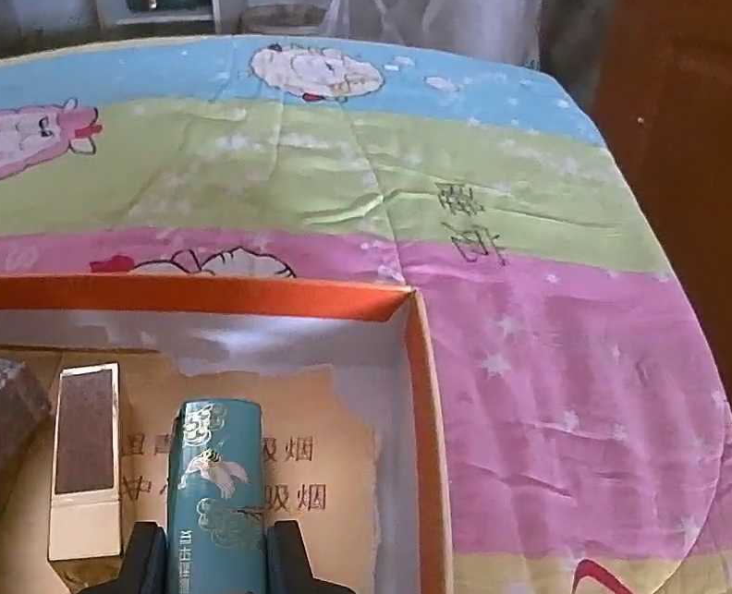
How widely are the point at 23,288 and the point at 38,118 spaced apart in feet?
0.69

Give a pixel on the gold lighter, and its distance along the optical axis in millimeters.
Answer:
(88, 462), 121 millimeters

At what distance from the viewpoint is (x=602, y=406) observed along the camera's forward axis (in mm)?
184

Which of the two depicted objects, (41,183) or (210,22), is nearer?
(41,183)

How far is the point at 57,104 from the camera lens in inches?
12.51

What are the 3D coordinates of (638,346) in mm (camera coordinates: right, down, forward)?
(109, 15, 208)

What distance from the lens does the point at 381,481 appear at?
145 millimetres

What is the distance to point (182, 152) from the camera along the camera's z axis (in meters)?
0.27

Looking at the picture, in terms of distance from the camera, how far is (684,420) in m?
0.18

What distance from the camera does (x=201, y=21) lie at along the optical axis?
4.549 feet

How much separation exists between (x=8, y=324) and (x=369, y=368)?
116 millimetres

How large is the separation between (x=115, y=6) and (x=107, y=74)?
1.28 metres

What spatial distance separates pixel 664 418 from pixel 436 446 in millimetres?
112

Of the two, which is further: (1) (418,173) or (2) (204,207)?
(1) (418,173)

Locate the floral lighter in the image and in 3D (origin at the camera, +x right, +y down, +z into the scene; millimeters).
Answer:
(216, 544), at (-30, 51, 108)

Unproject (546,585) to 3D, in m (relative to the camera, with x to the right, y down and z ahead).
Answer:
(0.053, 0.074, 0.135)

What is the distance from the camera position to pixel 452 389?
180 millimetres

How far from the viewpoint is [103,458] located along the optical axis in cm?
12.3

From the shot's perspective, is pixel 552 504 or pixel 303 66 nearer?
pixel 552 504
